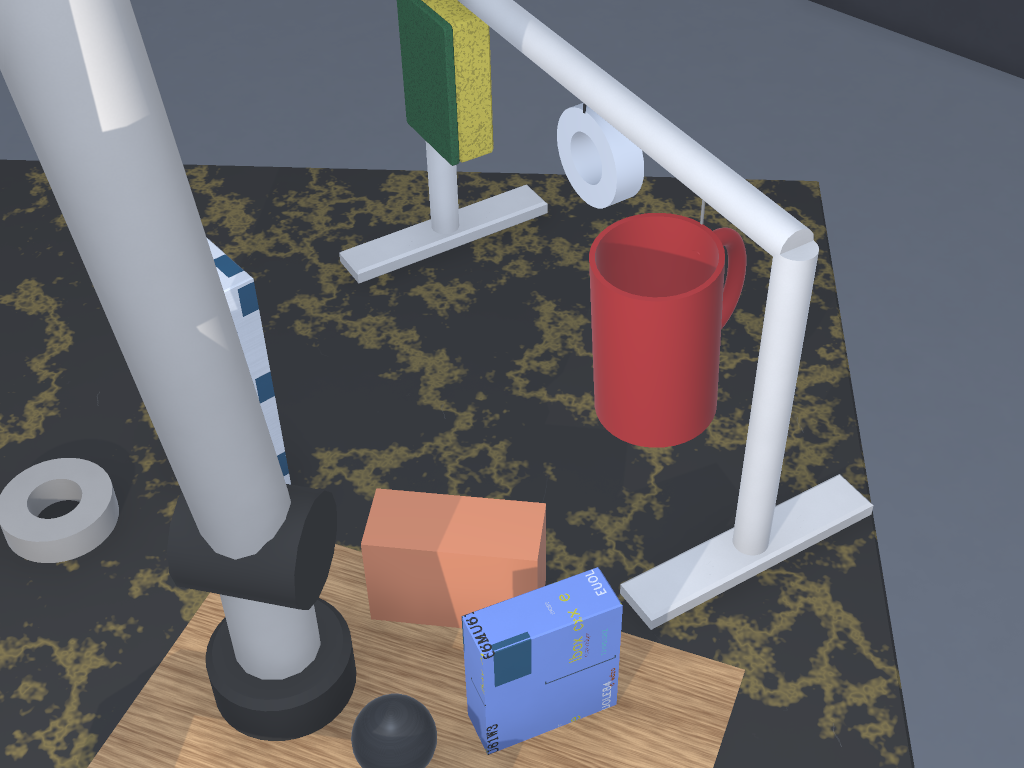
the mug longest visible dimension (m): 0.13
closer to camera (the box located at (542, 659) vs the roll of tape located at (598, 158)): box
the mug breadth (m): 0.07
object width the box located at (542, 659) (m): 0.08
